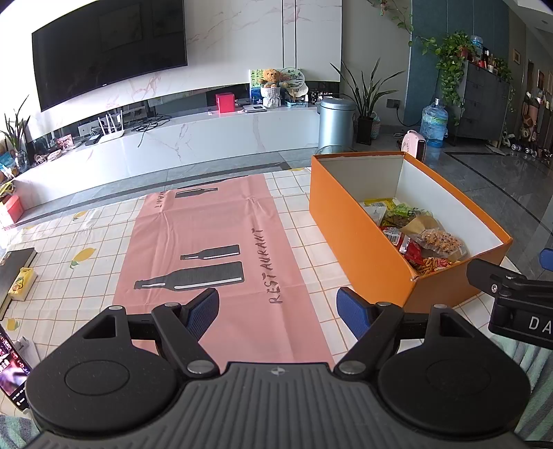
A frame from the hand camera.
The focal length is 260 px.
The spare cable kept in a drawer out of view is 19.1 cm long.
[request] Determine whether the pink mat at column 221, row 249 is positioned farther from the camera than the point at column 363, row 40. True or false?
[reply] False
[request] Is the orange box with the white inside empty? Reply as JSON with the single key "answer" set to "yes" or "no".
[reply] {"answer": "no"}
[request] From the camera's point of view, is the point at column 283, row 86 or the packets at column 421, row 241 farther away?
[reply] The point at column 283, row 86
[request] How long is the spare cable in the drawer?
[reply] The spare cable is 19.1 cm long.
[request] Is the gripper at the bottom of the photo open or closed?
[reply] It is open
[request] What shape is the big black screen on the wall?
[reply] A wide rectangle
